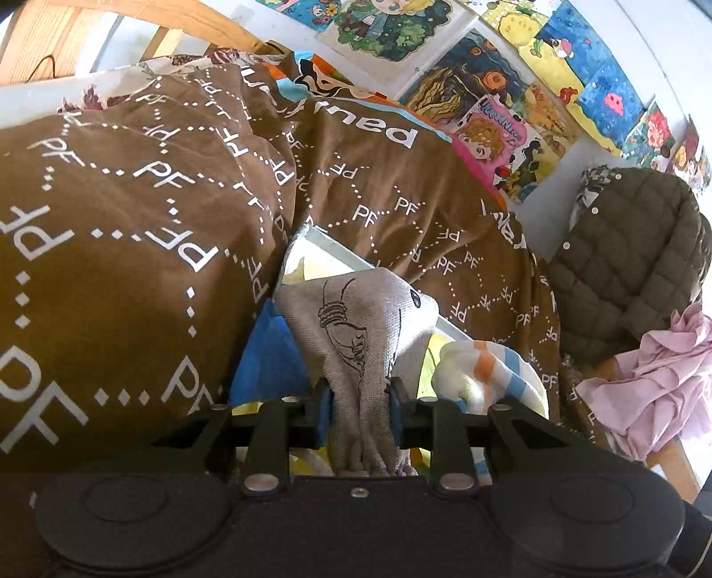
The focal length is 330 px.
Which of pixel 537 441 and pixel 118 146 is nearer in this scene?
pixel 537 441

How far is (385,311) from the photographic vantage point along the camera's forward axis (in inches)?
6.01

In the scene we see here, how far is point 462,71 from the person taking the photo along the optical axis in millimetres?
772

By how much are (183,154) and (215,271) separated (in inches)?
4.35

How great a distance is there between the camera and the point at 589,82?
0.73m

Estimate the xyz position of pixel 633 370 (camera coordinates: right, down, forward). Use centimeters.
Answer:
(57.7, 13.2, 51.7)

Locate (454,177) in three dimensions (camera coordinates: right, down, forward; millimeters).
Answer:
(163, -227, 534)

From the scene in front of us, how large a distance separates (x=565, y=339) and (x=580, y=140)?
715 millimetres

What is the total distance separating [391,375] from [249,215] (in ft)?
0.49

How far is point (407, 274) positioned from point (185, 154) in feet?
0.97

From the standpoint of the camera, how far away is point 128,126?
0.586ft

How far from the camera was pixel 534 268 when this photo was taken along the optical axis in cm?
63.3

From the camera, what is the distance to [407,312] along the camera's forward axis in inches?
6.34

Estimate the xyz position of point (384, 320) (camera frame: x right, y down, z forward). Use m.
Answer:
(0.011, 0.006, 0.150)

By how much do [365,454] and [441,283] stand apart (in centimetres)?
36.7

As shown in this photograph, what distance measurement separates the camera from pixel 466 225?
0.52m

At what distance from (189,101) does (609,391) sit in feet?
2.69

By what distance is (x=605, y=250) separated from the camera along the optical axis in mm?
699

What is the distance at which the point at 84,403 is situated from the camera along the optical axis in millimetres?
66

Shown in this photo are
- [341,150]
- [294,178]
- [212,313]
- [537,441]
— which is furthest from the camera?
[341,150]

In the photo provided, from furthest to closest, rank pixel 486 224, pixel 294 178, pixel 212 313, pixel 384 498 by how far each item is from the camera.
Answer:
pixel 486 224 > pixel 294 178 > pixel 212 313 > pixel 384 498

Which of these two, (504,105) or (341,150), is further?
(504,105)

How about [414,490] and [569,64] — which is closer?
[414,490]
